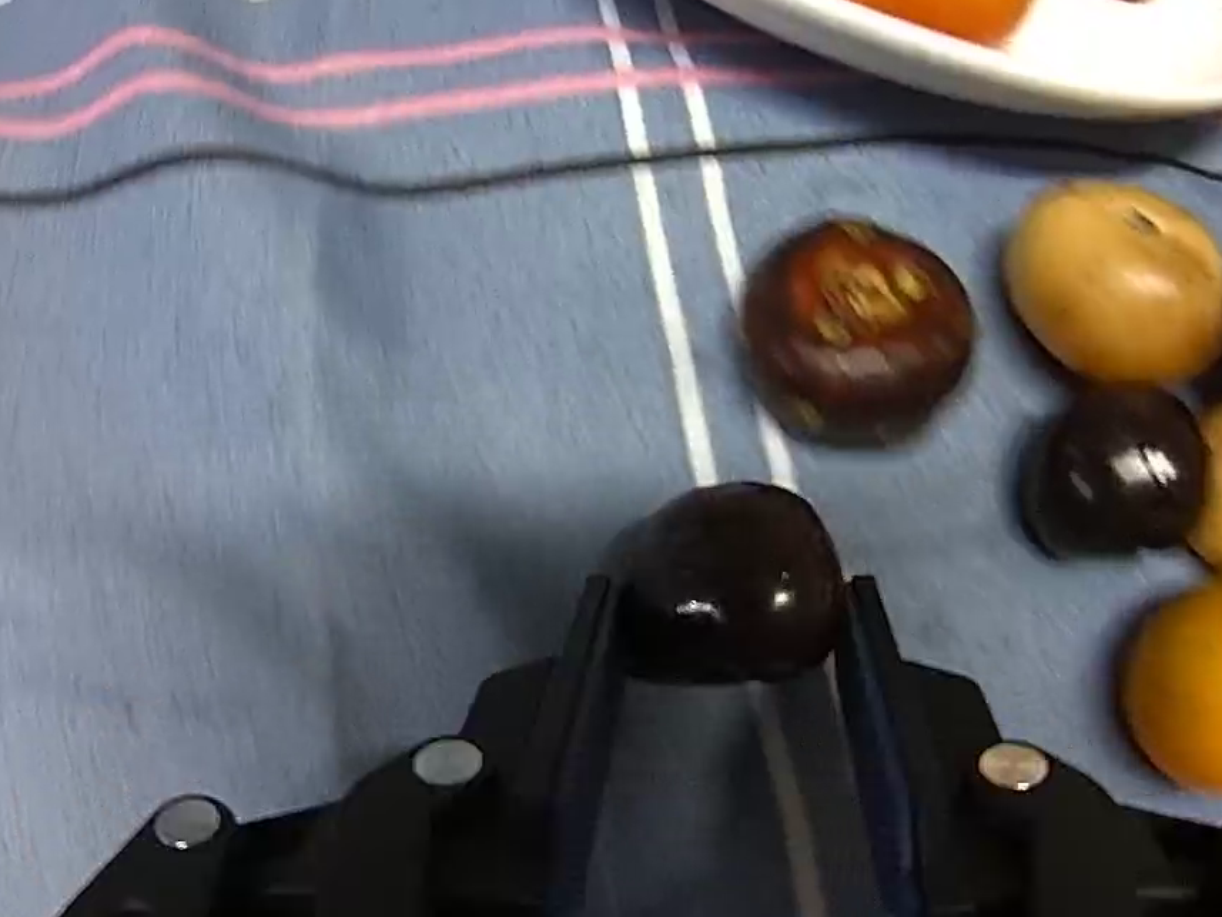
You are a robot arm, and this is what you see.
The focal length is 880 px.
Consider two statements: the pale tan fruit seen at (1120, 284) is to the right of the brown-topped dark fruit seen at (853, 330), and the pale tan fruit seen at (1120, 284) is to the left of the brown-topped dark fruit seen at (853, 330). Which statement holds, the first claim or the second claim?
The first claim

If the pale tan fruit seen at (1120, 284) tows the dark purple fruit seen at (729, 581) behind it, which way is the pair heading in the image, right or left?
Right

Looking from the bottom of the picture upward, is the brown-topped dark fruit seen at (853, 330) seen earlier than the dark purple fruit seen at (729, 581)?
No

